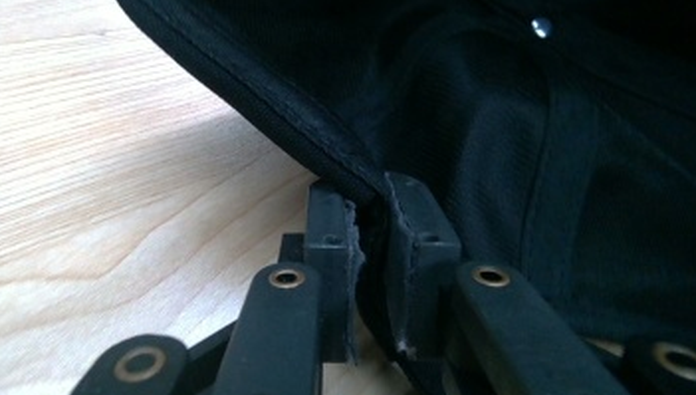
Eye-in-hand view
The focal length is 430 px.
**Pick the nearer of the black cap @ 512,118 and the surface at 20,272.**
The surface at 20,272

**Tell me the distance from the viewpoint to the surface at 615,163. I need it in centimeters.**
~15.5 cm

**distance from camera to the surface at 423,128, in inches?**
~5.3 in

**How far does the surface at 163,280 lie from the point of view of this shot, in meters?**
~0.114 m

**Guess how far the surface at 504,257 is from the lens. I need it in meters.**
~0.122 m

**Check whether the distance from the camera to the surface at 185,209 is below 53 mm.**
No

